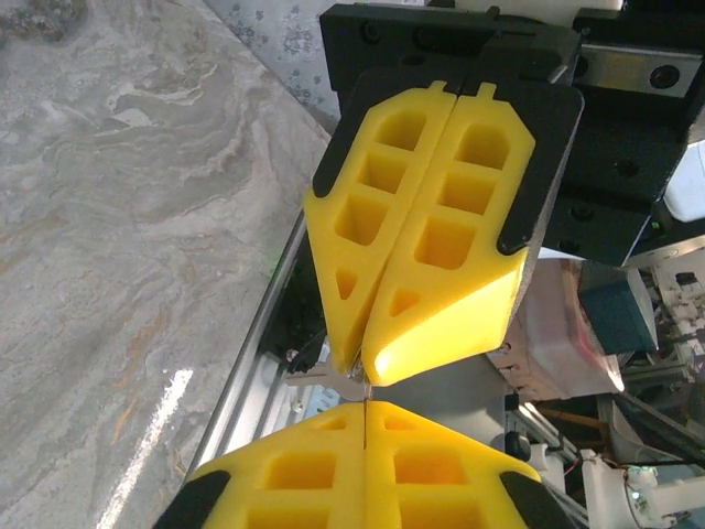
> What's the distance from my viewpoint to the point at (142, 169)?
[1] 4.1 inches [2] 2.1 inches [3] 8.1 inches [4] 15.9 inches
[4]
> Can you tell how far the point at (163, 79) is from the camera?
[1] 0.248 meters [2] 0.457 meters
[2]
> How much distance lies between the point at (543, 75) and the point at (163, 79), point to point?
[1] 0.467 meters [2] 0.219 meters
[1]
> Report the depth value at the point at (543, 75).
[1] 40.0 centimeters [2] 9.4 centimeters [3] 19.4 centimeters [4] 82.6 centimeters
[2]
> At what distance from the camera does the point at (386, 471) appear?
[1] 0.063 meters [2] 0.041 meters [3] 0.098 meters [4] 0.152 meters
[1]
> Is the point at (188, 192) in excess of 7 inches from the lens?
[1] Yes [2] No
[1]
